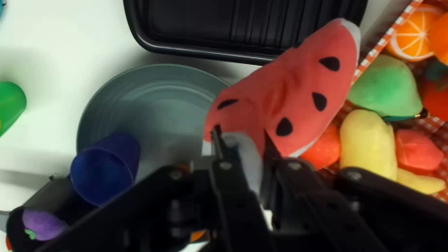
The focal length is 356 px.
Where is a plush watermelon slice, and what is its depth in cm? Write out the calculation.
Position in the image: (311, 85)
Opposite edges: (267, 64), (315, 140)
Span in pixels = sqrt((315 - 267)**2 + (140 - 64)**2) = 90 px
Actual span ~ 4.6 cm
Depth = focal length * actual span / span in pixels = 356 * 4.6 / 90 = 18.2 cm
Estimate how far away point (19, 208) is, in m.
0.471
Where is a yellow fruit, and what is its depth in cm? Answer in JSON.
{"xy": [367, 141], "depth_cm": 36.0}
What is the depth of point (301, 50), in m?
0.190
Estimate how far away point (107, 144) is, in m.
0.434
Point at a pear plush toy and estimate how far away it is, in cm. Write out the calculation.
Position in the image: (387, 85)
Opposite edges: (378, 114), (404, 63)
Span in pixels = sqrt((404 - 378)**2 + (114 - 63)**2) = 57 px
Actual span ~ 5.6 cm
Depth = focal length * actual span / span in pixels = 356 * 5.6 / 57 = 35.0 cm
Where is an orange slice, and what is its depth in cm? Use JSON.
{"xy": [414, 35], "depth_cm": 34.3}
